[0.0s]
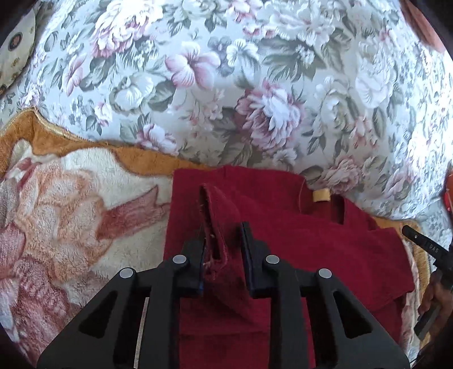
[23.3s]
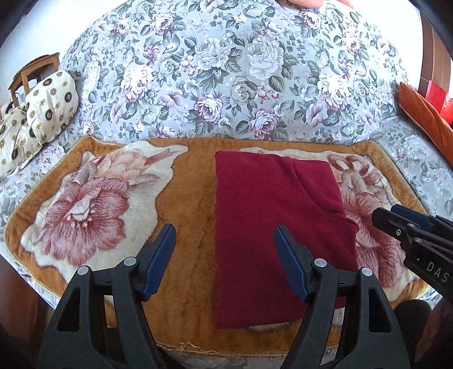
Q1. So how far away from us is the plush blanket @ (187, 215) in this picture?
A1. 276 mm or so.

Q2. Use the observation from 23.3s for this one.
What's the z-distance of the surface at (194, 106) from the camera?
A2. Estimated at 441 mm.

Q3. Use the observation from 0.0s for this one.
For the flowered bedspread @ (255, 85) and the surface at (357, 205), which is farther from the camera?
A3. Probably the surface at (357, 205).

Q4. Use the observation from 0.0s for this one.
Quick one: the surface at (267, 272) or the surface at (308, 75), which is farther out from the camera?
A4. I'd go with the surface at (308, 75).

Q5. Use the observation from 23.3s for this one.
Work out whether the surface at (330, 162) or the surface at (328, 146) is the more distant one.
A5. The surface at (328, 146) is more distant.

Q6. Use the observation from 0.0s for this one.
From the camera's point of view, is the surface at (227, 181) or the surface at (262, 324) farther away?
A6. The surface at (227, 181) is the farther one.

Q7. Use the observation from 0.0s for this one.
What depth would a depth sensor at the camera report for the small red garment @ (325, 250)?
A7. Roughly 160 mm from the viewpoint.

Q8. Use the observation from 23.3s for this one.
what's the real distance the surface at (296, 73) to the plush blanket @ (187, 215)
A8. Just about 468 mm.

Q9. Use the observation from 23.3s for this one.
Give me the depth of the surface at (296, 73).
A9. Approximately 394 mm.

